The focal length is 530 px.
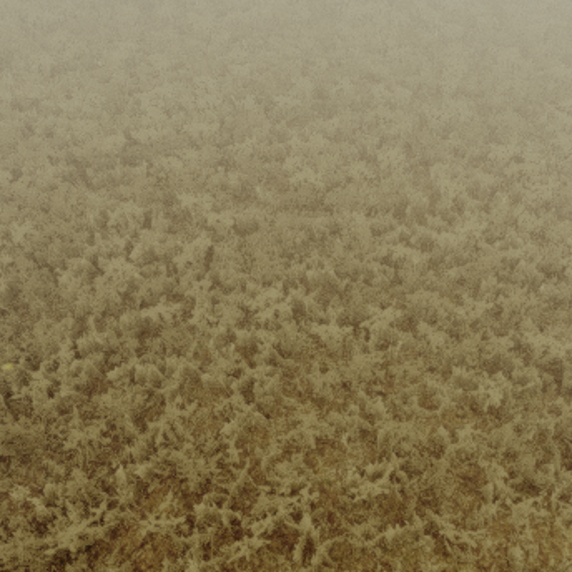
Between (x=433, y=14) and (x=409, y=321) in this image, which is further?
(x=433, y=14)

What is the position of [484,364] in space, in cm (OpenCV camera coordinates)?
(273, 105, 715)

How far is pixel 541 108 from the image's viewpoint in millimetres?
10778

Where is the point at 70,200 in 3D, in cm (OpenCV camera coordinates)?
(-337, -142, 887)

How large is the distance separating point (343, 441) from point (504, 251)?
4219 millimetres

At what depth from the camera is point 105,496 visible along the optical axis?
611cm

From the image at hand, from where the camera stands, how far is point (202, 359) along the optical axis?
7.53 meters

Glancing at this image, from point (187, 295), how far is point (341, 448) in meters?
3.01

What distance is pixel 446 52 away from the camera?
12.0 metres

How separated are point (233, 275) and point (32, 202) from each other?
383 centimetres

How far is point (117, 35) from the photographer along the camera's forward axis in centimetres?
1293

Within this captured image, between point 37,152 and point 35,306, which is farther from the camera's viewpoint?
point 37,152

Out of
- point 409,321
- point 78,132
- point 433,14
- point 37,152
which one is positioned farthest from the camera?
point 433,14

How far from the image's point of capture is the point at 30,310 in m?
8.25

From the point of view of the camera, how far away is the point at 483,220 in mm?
8316

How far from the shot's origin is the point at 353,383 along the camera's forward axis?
6579mm

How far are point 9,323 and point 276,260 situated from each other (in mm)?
3751

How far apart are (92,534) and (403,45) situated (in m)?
10.9

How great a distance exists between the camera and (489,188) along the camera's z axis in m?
9.11

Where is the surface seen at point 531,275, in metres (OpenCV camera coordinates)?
(3.78, -0.17, 7.81)

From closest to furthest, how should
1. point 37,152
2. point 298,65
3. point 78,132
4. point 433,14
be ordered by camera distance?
point 37,152 < point 78,132 < point 298,65 < point 433,14

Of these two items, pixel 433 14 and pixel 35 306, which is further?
pixel 433 14

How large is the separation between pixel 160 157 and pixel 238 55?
183 inches
